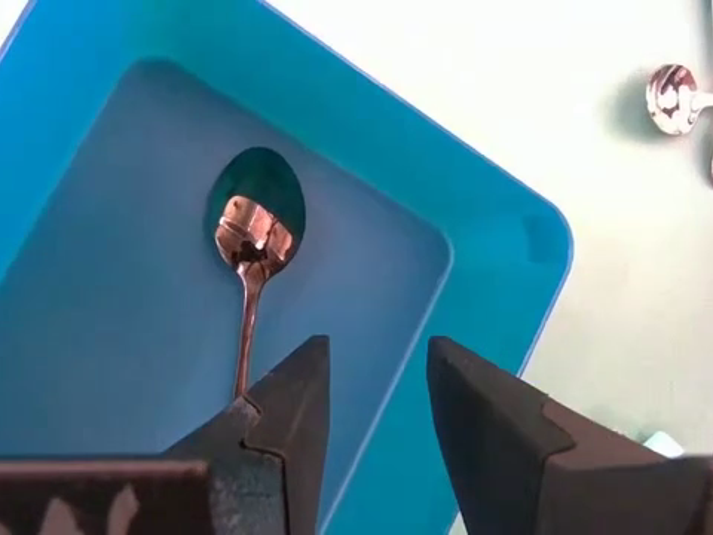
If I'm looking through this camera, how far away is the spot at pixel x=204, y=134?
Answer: 7.7 inches
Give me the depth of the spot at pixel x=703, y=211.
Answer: 11.6 inches
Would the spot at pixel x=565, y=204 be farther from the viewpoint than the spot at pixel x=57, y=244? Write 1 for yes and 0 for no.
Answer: 1
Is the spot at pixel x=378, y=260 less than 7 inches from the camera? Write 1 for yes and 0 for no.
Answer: 0
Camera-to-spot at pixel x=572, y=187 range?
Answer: 10.3 inches
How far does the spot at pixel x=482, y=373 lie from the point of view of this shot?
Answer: 3.4 inches
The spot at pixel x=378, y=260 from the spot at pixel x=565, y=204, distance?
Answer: 4.4 inches
